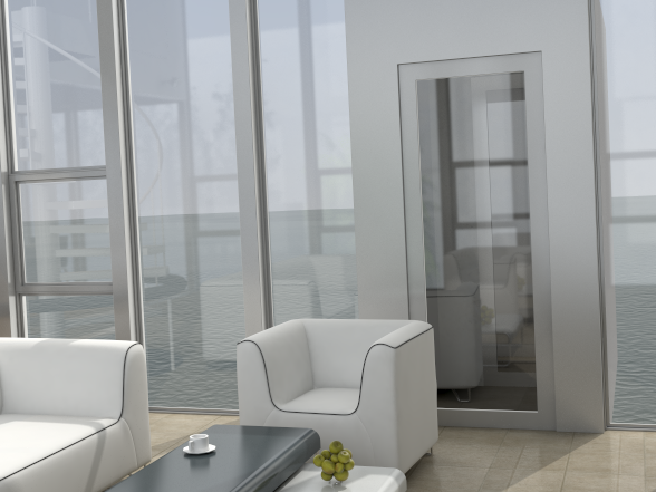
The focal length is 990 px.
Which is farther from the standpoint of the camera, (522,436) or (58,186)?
(58,186)

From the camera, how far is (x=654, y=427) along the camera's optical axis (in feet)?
18.2

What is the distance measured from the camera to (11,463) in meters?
3.93

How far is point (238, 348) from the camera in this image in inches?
190

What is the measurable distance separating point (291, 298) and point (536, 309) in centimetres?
147

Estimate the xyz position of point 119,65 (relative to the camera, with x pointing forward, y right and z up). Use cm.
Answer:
(628, -134, 117)

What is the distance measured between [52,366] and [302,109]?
2.21 metres

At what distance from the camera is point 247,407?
189 inches

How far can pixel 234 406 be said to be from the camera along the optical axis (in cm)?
629

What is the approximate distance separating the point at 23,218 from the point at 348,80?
8.13ft

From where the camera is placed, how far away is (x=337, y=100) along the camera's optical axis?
5.94 metres

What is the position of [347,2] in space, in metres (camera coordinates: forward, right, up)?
(5.76, 0.11, 1.42)

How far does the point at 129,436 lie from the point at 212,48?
259 centimetres

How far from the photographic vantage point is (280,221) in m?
6.10

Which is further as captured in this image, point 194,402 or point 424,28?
point 194,402

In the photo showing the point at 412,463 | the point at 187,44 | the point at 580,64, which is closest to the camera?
the point at 412,463

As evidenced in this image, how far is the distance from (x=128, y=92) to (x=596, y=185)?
9.68 feet

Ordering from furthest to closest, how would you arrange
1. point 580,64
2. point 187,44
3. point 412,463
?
point 187,44 > point 580,64 > point 412,463

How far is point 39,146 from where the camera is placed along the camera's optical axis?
656cm

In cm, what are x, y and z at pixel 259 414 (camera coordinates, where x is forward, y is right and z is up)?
(478, -33, -81)

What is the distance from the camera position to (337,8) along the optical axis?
5897 millimetres

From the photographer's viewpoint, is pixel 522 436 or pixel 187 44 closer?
pixel 522 436

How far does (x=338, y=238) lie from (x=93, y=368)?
72.6 inches
